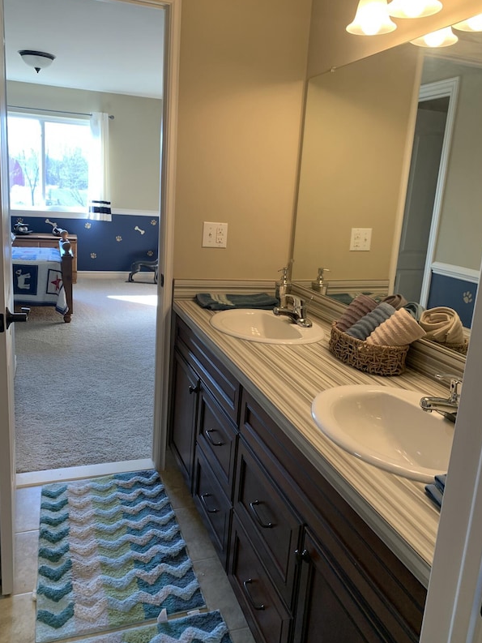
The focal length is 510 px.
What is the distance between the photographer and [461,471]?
21.0 inches

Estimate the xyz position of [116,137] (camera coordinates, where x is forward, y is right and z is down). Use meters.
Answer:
(7.48, -1.84, -2.71)

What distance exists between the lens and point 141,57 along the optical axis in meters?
5.17

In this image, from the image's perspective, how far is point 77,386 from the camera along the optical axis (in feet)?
11.6

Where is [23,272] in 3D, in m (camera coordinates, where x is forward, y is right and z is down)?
(4.89, -2.08, -0.47)

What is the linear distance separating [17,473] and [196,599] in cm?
116

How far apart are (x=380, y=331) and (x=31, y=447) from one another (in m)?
1.94

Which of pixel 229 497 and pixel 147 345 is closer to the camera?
pixel 229 497

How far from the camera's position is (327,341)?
192 cm

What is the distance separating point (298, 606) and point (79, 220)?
7.10 m

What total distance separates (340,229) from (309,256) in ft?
0.89

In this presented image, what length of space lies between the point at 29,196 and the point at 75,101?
1.51 metres

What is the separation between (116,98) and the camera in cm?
735

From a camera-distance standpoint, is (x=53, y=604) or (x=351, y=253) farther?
(x=351, y=253)

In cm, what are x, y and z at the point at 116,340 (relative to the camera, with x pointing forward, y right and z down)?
(465, -113, 17)

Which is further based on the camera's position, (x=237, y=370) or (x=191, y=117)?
(x=191, y=117)

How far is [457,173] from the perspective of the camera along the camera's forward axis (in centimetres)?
149

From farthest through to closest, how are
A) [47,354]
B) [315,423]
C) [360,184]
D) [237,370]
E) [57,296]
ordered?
[57,296], [47,354], [360,184], [237,370], [315,423]

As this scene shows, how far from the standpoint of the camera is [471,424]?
0.51 metres

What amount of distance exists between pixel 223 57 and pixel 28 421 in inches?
86.5

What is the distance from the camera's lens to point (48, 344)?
440 centimetres

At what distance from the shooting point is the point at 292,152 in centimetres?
241

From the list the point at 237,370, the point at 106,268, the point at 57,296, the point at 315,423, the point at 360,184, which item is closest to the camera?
the point at 315,423
